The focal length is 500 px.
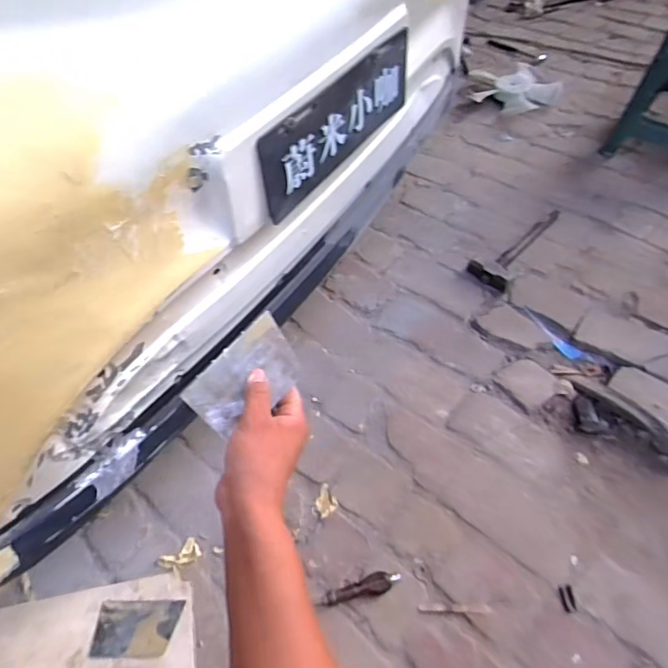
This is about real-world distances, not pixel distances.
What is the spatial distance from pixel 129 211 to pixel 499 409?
0.82 m

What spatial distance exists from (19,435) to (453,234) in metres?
1.07

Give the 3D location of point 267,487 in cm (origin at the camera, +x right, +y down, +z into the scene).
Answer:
(-6.0, 13.5, 44.2)

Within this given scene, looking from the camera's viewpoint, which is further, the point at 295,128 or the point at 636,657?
the point at 636,657

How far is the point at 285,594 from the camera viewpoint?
411mm

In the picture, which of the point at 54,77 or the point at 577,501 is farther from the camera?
the point at 577,501

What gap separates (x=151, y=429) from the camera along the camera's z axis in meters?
0.64

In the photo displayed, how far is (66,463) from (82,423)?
5.8cm

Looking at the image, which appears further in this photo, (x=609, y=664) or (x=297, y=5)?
(x=609, y=664)

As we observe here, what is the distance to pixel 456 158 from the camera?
4.987 ft

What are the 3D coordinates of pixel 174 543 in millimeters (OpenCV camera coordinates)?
(-283, 367, 874)

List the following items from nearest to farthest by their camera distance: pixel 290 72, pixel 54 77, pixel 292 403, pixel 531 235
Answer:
pixel 54 77
pixel 292 403
pixel 290 72
pixel 531 235

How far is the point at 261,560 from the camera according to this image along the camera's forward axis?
0.42 metres

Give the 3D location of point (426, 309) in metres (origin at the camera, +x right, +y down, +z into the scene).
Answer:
(0.212, -0.058, 1.167)

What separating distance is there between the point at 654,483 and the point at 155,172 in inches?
39.14

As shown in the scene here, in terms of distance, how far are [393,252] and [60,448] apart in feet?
3.03

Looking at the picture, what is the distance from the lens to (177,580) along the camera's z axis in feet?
2.70

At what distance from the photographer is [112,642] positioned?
0.76 m

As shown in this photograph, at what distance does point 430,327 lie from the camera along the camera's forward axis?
1133 millimetres

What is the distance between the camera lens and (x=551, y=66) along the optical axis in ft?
5.91

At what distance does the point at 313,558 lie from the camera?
864mm

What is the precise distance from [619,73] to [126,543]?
202.3 centimetres

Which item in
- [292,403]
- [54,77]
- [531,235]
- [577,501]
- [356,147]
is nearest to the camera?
[54,77]
